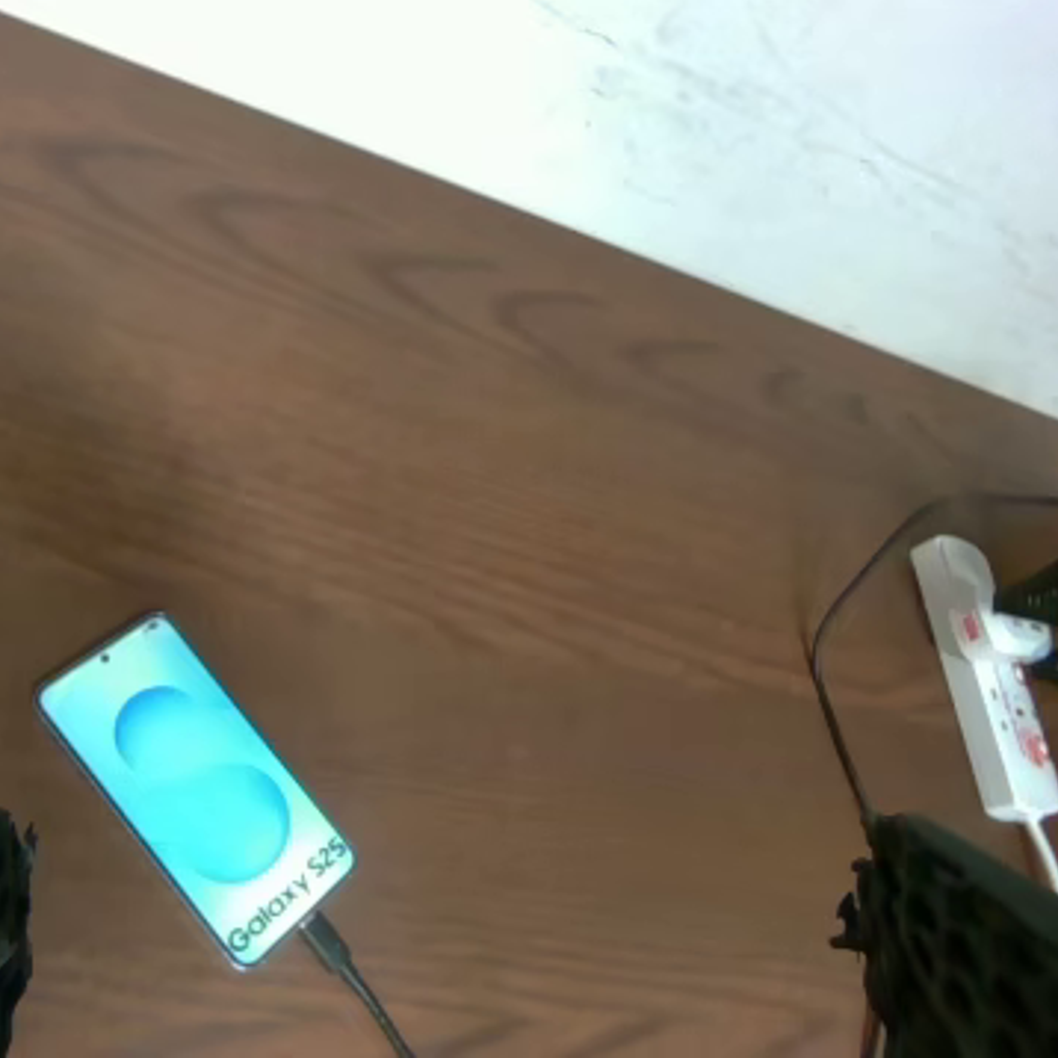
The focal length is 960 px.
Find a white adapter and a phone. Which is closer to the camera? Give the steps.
White adapter: at (988, 642), depth ≈ 65.3 cm
Phone: at (240, 837), depth ≈ 40.7 cm
Compare the depths: 40.7 < 65.3
Answer: phone
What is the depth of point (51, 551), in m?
0.433
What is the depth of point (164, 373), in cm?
50.2
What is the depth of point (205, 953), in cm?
38.9
